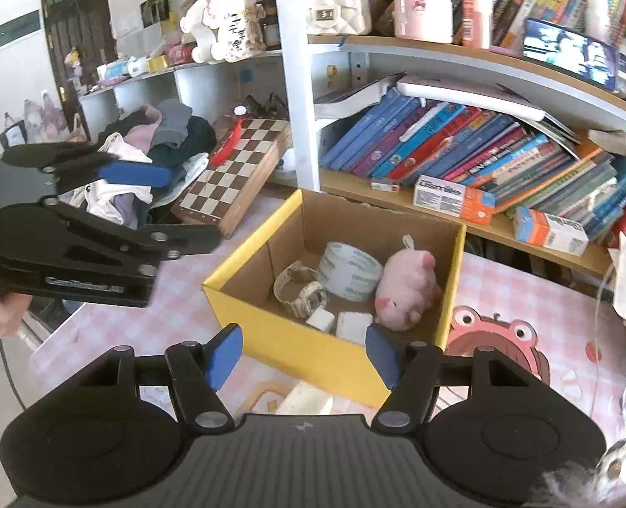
- Estimate the distance from the camera to point 308,413. Round it. Tell me briefly.
- 28 cm.
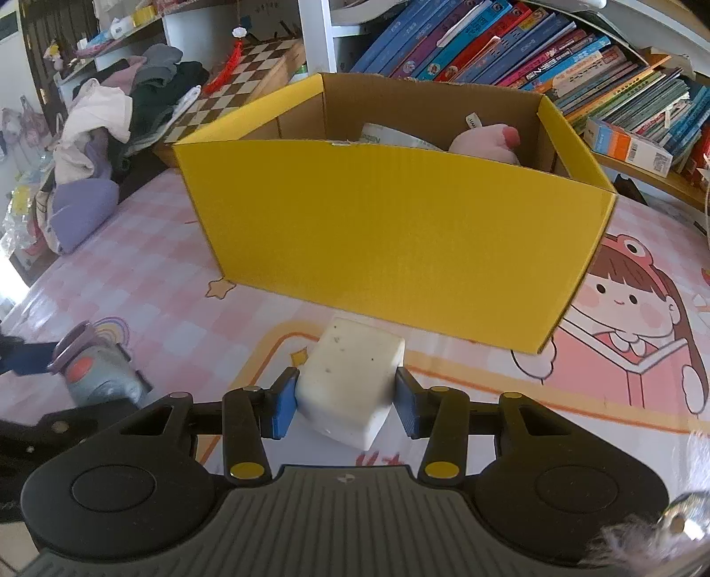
- Estimate the distance from the camera to point 58,261. Round it. Tell me briefly.
- 32 cm.
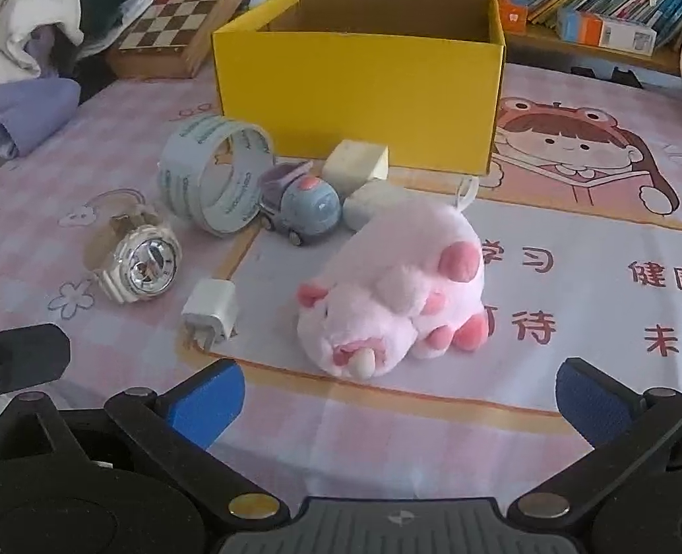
- Estimate the distance from the camera to point 234,258. Round it. Tell me briefly.
- 34 cm.
